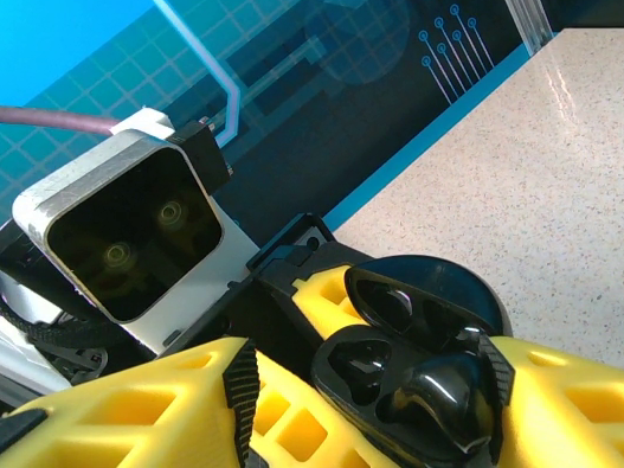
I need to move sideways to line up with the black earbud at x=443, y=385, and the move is 1.4cm to the right.
